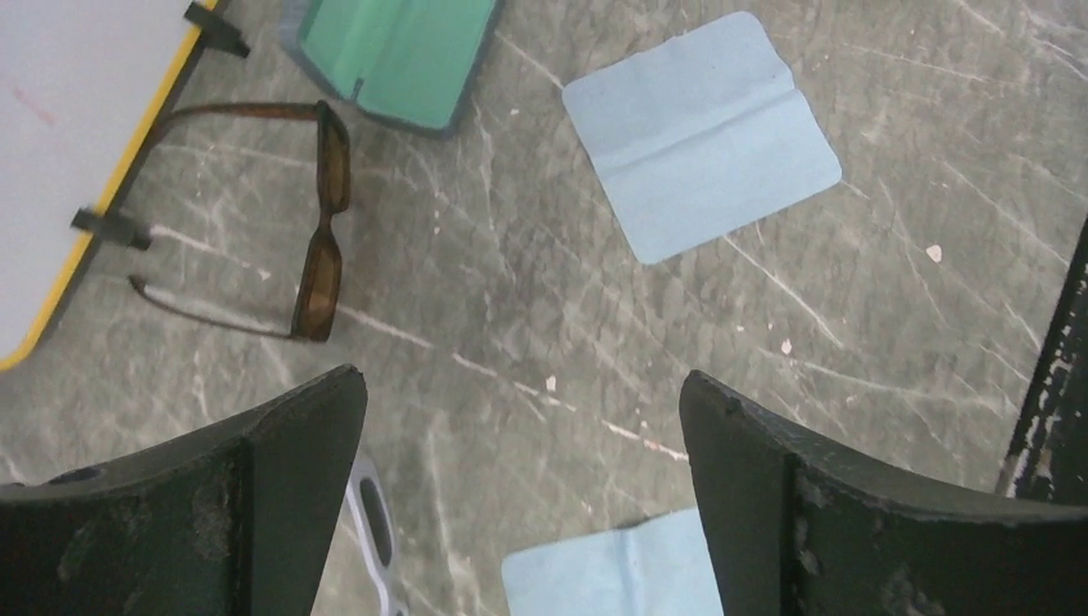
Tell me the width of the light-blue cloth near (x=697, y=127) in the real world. 13.8cm.
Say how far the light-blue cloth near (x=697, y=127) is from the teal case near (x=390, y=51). 20.6cm.
